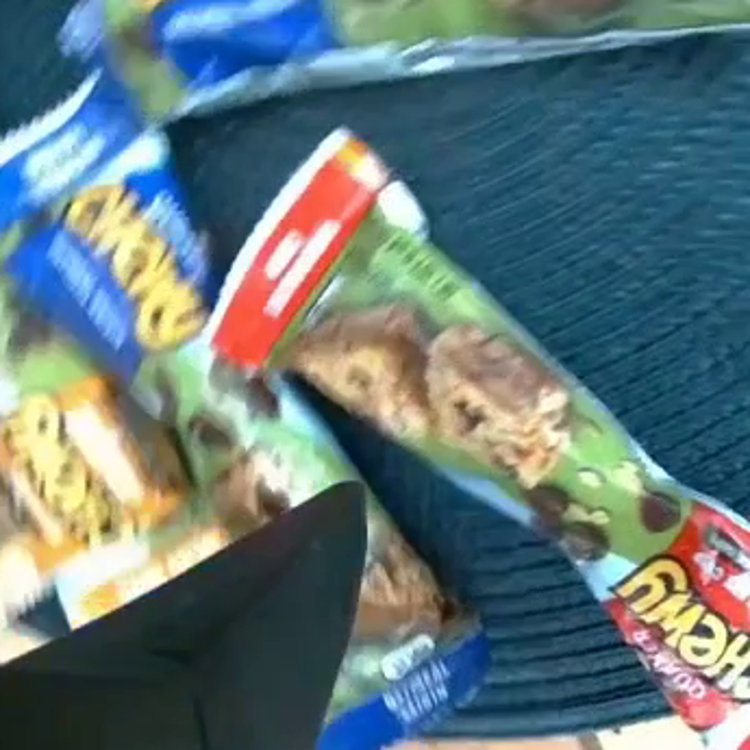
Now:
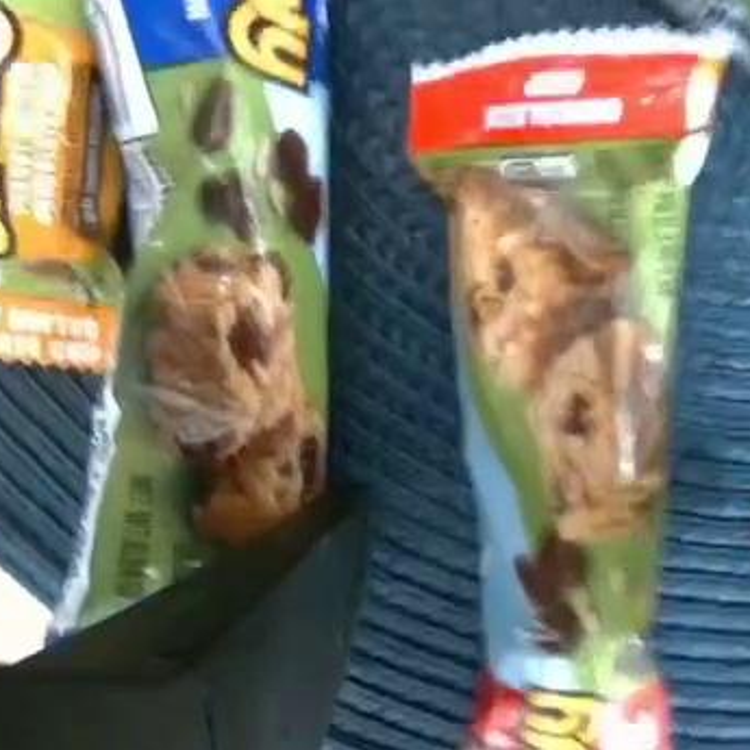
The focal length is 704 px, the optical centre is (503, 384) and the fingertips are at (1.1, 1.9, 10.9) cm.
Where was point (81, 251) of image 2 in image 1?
[173, 501]
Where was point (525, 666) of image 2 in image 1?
[601, 578]
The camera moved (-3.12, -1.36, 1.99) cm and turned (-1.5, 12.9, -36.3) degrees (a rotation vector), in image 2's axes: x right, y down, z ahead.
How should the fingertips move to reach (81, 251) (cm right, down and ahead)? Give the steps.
Match in image 1: (173, 501)
Lens distortion: small
Corrected for the turn = (173, 501) rotated by (1.5, -12.9, 36.3) degrees = (-38, 195)
Disparity in x = -38 − 81 = -119 px
Pixels from centre = -38 − 503 = -541 px
Depth = (focal length × move right − pixels from centre × move ahead) ÷ disparity = (704 × (-3.12) − (-541) × 1.99) ÷ (-119) = (-2196.48 − (-1076.59)) ÷ (-119) = -1119.89 ÷ (-119) = 9.4 cm
Right of the camera = (x − centre x) × depth ÷ focal length = (81 − 503) × 9.4 ÷ 704 = -5.6 cm
Down from the camera = (y − centre y) × depth ÷ focal length = (251 − 384) × 9.4 ÷ 704 = -1.8 cm
Offset = (right, down, depth) − fingertips = (-5.6, -1.8, 9.4) − (1.1, 1.9, 10.9) = (-6.7, -3.7, -1.5) cm
Between the fingers? no
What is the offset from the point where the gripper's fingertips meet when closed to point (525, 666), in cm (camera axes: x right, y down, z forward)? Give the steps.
Match in image 1: (601, 578)
Lens distortion: small
Corrected for the turn = (601, 578) rotated by (1.5, -12.9, 36.3) degrees = (323, 533)
Disparity in x = 323 − 525 = -202 px
Pixels from centre = 323 − 503 = -180 px
Depth = (focal length × move right − pixels from centre × move ahead) ÷ disparity = (704 × (-3.12) − (-180) × 1.99) ÷ (-202) = (-2196.48 − (-358.2)) ÷ (-202) = -1838.28 ÷ (-202) = 9.1 cm
Right of the camera = (x − centre x) × depth ÷ focal length = (525 − 503) × 9.1 ÷ 704 = 0.3 cm
Down from the camera = (y − centre y) × depth ÷ focal length = (666 − 384) × 9.1 ÷ 704 = 3.6 cm
Offset = (right, down, depth) − fingertips = (0.3, 3.6, 9.1) − (1.1, 1.9, 10.9) = (-0.8, 1.7, -1.8) cm
Between the fingers? maybe
